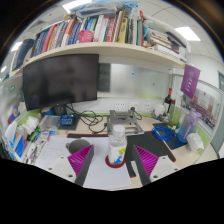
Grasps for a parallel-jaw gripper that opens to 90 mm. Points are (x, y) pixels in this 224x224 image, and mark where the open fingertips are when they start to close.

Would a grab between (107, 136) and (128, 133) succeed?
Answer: Yes

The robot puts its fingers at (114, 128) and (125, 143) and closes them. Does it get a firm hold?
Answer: Yes

